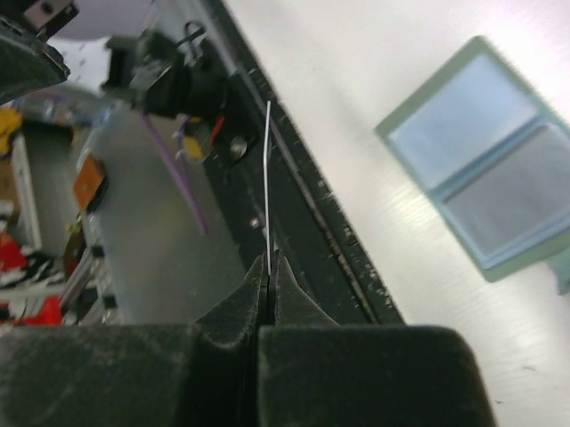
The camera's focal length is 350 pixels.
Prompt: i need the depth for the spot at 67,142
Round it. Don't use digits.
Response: two hundred seventy-two centimetres

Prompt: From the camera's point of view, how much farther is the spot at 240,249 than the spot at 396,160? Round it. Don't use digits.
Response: fourteen centimetres

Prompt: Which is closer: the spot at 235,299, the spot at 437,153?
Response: the spot at 235,299

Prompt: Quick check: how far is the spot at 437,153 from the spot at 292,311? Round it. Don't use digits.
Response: twenty-five centimetres

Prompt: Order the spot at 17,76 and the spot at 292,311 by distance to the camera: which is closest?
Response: the spot at 292,311

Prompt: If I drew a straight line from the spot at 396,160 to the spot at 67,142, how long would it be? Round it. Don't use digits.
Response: three hundred six centimetres

